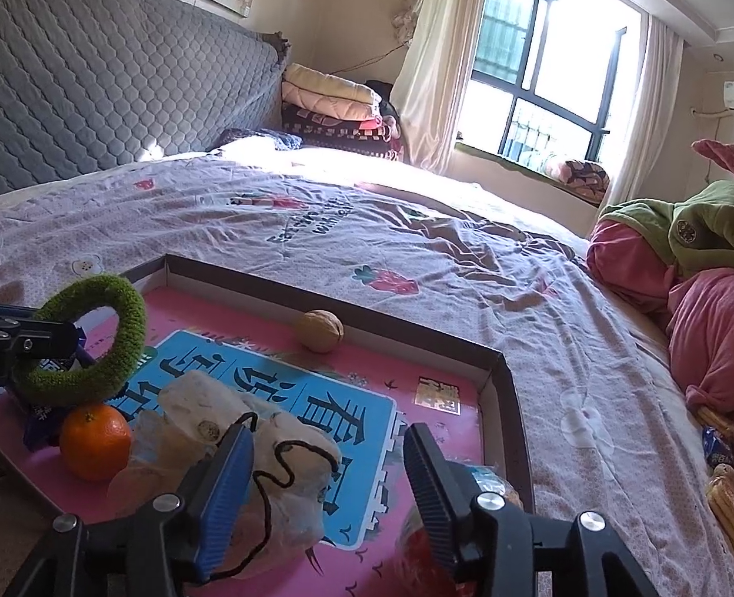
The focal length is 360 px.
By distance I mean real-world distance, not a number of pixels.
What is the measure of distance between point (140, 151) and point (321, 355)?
939 mm

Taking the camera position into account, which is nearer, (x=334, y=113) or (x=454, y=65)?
(x=334, y=113)

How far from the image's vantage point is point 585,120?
2.78 m

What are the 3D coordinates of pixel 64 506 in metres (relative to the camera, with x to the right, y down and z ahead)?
(-0.134, 0.089, 0.098)

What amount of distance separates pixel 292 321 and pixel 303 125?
5.743ft

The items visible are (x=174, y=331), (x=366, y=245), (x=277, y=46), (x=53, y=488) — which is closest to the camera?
(x=53, y=488)

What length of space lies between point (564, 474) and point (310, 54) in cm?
289.5

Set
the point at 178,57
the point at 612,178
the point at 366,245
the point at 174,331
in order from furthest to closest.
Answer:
the point at 612,178 > the point at 178,57 > the point at 366,245 > the point at 174,331

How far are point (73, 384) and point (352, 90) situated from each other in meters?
1.91

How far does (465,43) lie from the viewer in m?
2.06

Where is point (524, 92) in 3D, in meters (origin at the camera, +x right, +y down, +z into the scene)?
(1.543, -2.004, 2.838)

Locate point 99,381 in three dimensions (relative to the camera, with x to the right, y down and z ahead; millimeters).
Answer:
(-123, 35, 130)

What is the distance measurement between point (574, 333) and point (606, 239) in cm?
52.7

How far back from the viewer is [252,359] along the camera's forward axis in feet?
0.77

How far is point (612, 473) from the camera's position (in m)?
0.21

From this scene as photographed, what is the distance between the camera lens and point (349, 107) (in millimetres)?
1688

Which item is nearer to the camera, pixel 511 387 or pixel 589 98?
pixel 511 387

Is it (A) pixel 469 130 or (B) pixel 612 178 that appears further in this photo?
(A) pixel 469 130

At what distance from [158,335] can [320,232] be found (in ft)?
0.98

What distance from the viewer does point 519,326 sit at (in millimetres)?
397

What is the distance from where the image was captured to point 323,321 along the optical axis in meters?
0.25

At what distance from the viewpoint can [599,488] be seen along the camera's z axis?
0.18m

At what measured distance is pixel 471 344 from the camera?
268 mm
